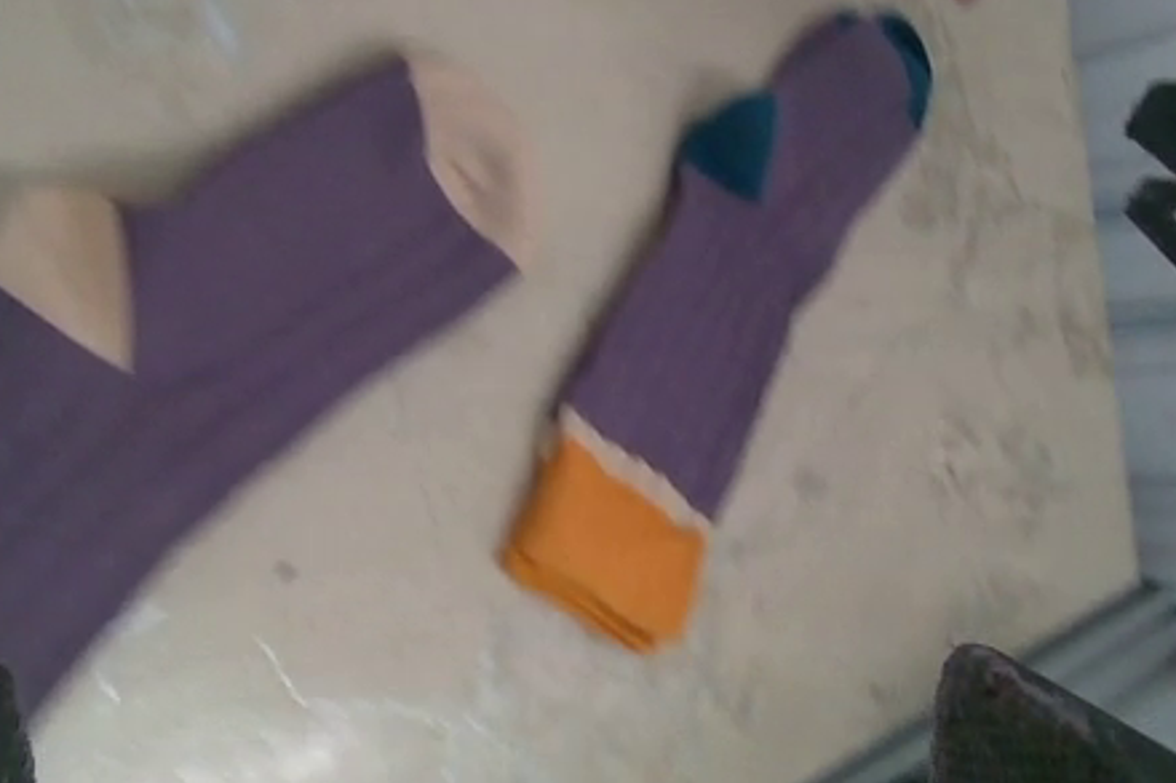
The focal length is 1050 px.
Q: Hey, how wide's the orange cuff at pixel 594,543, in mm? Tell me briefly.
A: The width across the orange cuff at pixel 594,543 works out to 49 mm.
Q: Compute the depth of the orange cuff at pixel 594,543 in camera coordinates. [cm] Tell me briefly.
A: The depth of the orange cuff at pixel 594,543 is 35.8 cm.
